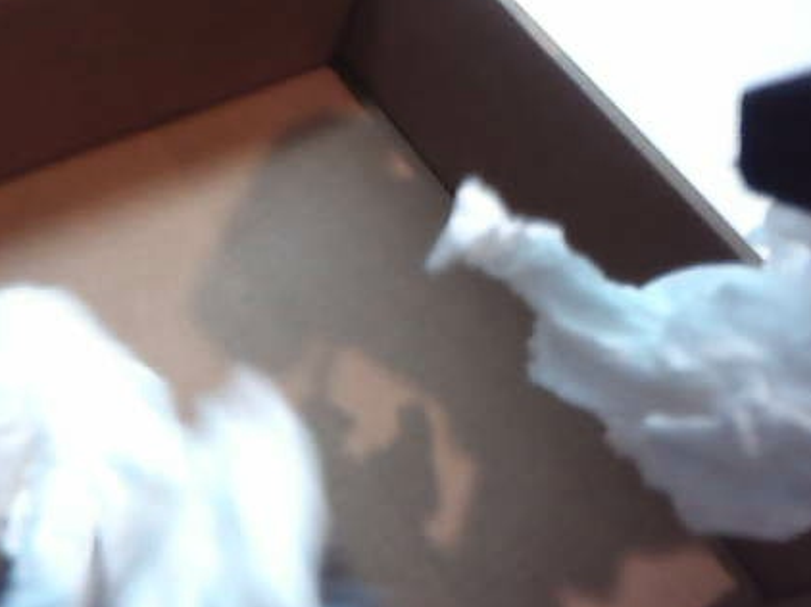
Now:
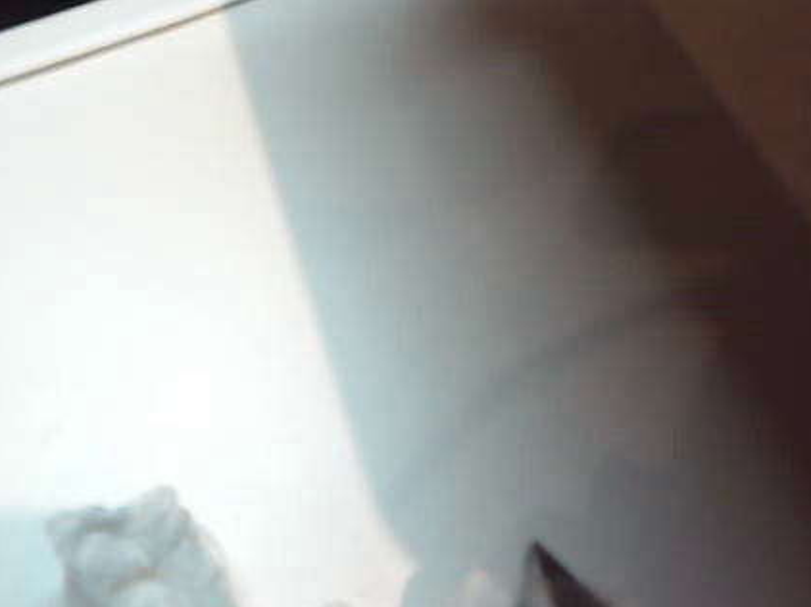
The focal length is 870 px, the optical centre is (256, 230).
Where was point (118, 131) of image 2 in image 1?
out of view
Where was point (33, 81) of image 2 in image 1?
out of view
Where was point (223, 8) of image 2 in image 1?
out of view
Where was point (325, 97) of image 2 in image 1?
out of view
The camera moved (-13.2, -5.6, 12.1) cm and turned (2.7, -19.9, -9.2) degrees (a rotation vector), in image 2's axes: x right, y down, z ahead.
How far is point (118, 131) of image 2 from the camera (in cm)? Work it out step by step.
Same point in image 1: out of view, so can't triangulate
Estimated depth: about 17.7 cm
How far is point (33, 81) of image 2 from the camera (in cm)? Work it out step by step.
Same point in image 1: out of view, so can't triangulate
Estimated depth: about 18.5 cm
